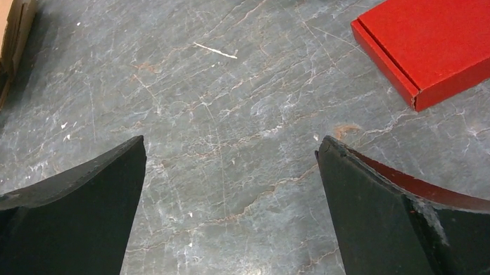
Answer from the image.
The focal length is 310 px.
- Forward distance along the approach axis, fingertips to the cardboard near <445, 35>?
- 85 mm.
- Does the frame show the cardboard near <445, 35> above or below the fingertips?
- Above.
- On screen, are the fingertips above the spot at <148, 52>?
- No.
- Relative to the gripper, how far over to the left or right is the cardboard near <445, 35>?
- Right: 144 mm.
